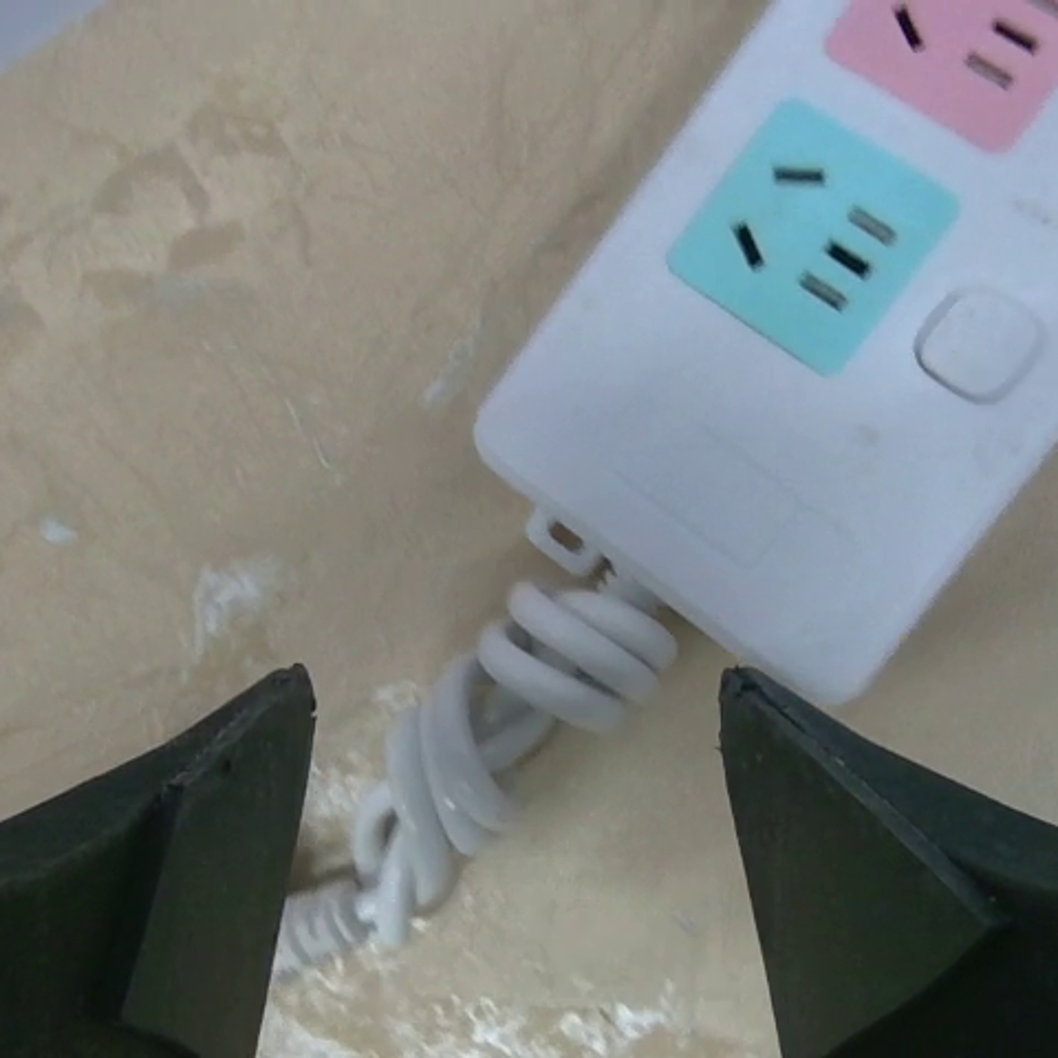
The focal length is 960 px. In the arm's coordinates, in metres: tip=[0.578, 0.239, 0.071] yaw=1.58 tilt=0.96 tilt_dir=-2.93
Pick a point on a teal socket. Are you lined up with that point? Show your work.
Teal socket: at (818, 225)
Spot straight below the gripper: (562, 703)
Offset right in the image ≈ 0.049 m
Offset up in the image ≈ 0.078 m
Image right, in the arm's axes = (cos(yaw), sin(yaw)) = (cos(1.58), sin(1.58)) = (-0.009, 1.000)
Image up, in the arm's axes = (-sin(yaw), cos(yaw)) = (-1.000, -0.009)
Move = offset right × image right + offset up × image up = 0.049 × (-0.009, 1.000) + 0.078 × (-1.000, -0.009) = (-0.078, 0.048) m
New position = tip + move = (0.578, 0.239) + (-0.078, 0.048) = (0.500, 0.287) m
Length of the move = √((-0.078)² + 0.048²) = 0.092 m
Lined up (within 0.02 m)? 0.092 ≥ 0.02, so no
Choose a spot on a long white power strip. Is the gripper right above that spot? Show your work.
Long white power strip: at (955, 177)
Spot straight below the gripper: (562, 703)
Offset right in the image ≈ 0.069 m
Offset up in the image ≈ 0.083 m
Image right, in the arm's axes = (cos(yaw), sin(yaw)) = (cos(1.58), sin(1.58)) = (-0.009, 1.000)
Image up, in the arm's axes = (-sin(yaw), cos(yaw)) = (-1.000, -0.009)
Move = offset right × image right + offset up × image up = 0.069 × (-0.009, 1.000) + 0.083 × (-1.000, -0.009) = (-0.084, 0.068) m
New position = tip + move = (0.578, 0.239) + (-0.084, 0.068) = (0.494, 0.307) m
Length of the move = √((-0.084)² + 0.068²) = 0.108 m
Lined up (within 0.02 m)? 0.108 ≥ 0.02, so no
